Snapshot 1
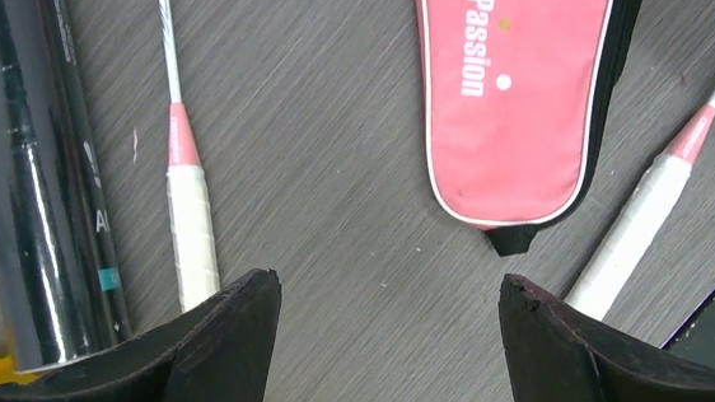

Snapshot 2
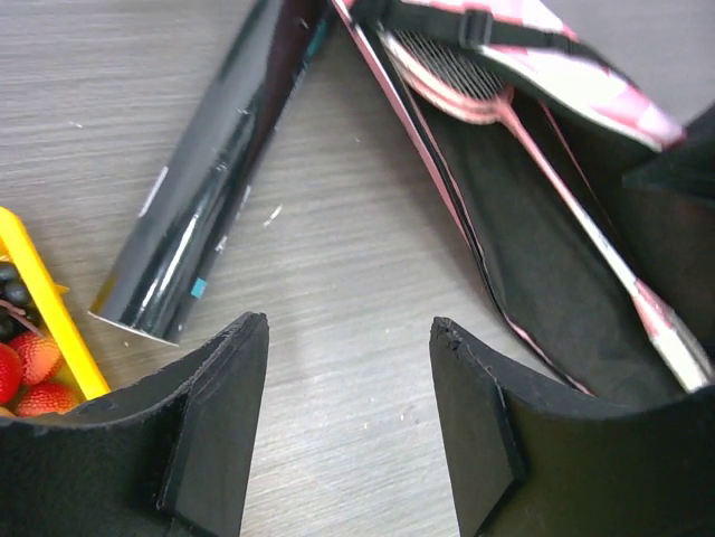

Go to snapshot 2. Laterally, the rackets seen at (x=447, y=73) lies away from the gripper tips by 73 mm right.
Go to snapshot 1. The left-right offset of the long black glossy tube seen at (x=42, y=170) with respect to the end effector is 212 mm left.
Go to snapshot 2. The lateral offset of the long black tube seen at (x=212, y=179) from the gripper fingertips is 104 mm left.
